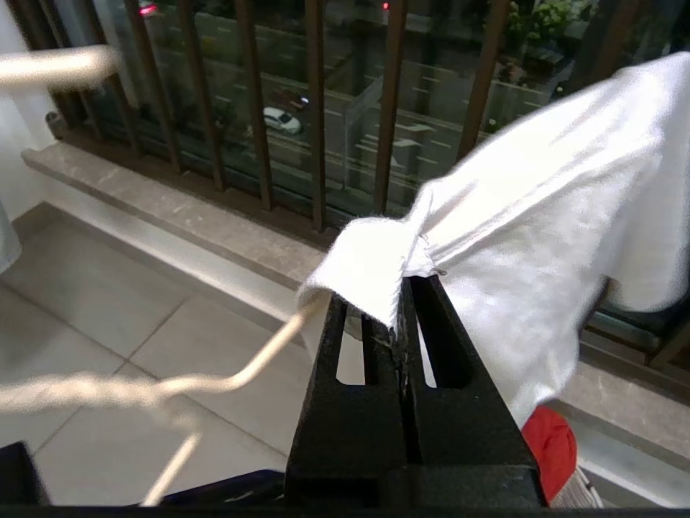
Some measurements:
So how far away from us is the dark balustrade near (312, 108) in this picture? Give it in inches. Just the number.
31.5
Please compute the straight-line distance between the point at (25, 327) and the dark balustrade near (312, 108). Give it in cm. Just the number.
96.8
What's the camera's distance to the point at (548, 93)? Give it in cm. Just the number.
62.8
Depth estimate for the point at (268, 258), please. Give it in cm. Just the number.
101.3
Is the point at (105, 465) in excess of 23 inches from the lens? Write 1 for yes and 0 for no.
1
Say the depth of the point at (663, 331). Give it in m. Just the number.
0.745
